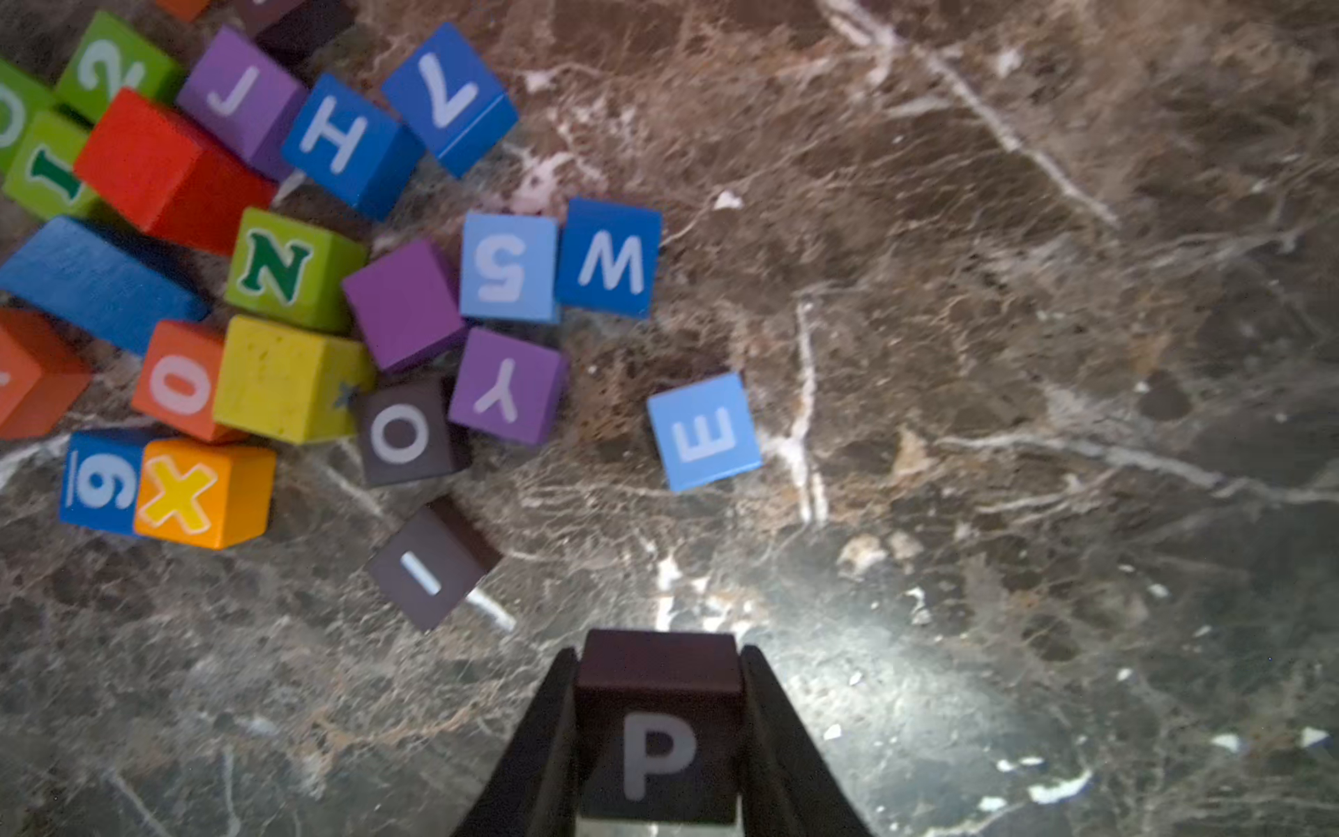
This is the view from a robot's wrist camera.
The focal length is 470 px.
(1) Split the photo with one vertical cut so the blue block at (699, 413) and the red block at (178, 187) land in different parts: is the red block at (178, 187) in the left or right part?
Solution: Left
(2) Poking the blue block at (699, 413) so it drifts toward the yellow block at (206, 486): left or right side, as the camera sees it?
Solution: Right
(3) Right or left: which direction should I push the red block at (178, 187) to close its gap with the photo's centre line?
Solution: Right
